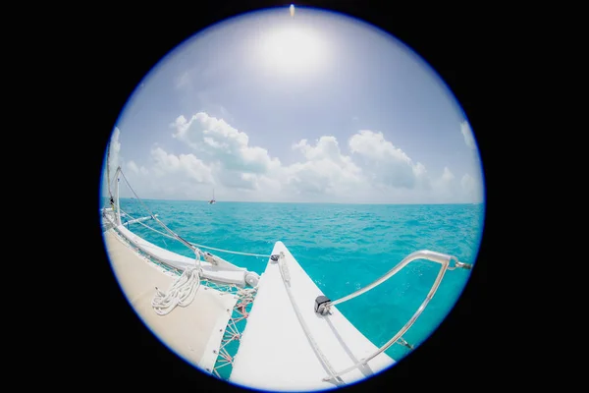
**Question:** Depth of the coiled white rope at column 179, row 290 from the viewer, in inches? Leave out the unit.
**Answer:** 61.8

